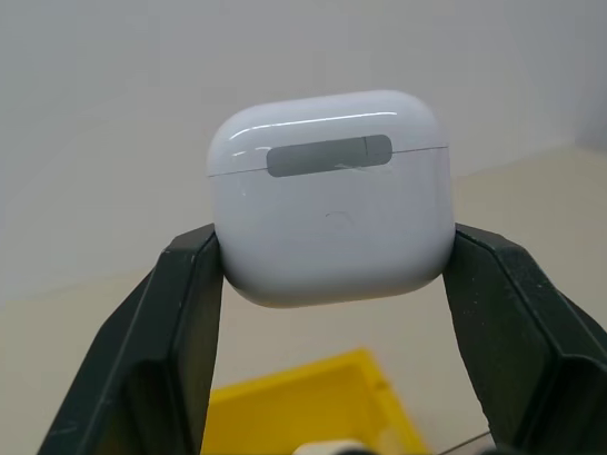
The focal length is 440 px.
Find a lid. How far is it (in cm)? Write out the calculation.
Pixel: (261, 128)
Edges: (211, 143), (433, 116)
Size in pixels = √((433 − 211)² + (143 − 116)²) = 224 px
Real size ≈ 4.5 cm
Distance from the camera = focal length × real size / size in pixels = 440 × 4.5 / 224 = 8.8 cm
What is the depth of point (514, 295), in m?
0.068
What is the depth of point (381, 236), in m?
0.086
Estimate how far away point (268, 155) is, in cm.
8.6
